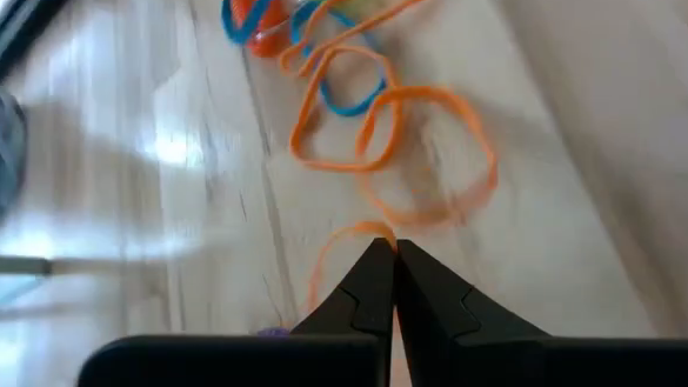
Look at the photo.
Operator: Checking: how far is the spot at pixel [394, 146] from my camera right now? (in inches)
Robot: 6.2
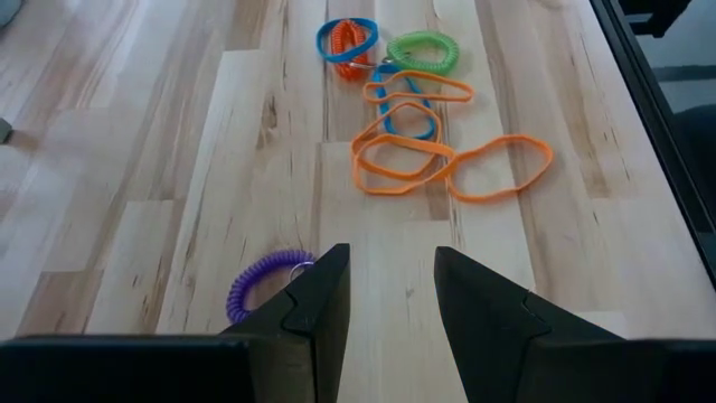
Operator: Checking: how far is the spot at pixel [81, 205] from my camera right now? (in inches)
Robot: 10.0
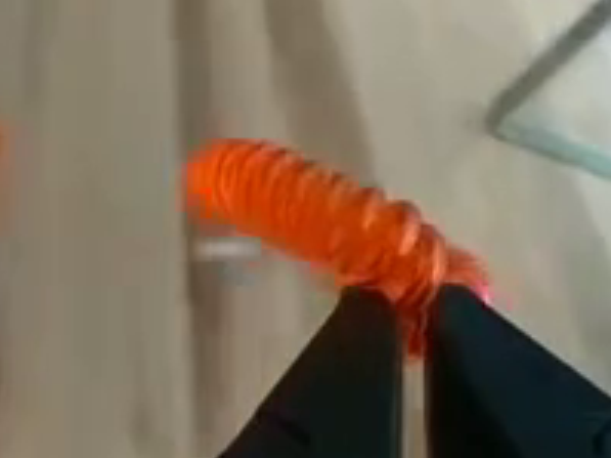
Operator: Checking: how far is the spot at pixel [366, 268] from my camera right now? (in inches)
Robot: 4.3
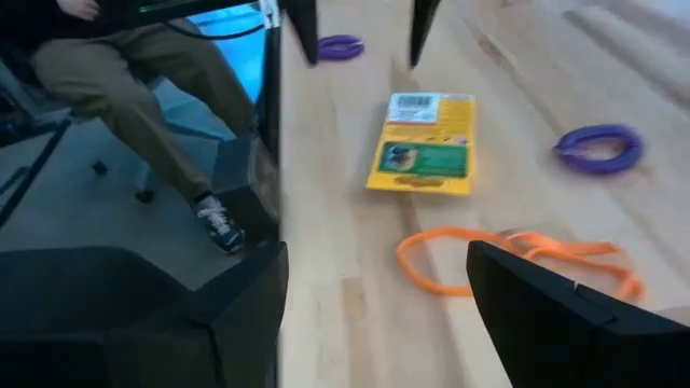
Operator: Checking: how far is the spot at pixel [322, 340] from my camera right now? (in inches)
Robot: 7.5
